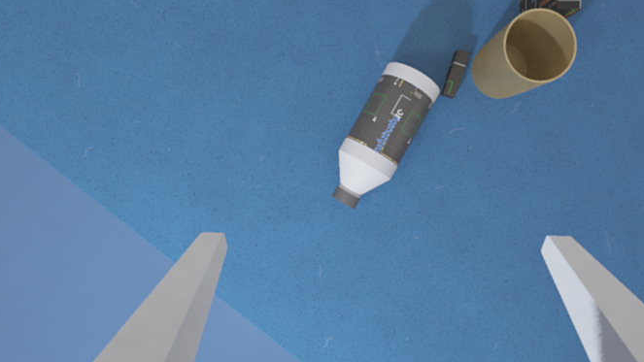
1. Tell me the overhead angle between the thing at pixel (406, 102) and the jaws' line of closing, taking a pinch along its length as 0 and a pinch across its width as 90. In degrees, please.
61
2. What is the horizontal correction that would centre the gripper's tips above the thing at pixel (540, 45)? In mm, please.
239
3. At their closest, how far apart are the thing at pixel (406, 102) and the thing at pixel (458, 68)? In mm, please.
15
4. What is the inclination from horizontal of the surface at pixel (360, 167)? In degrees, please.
33
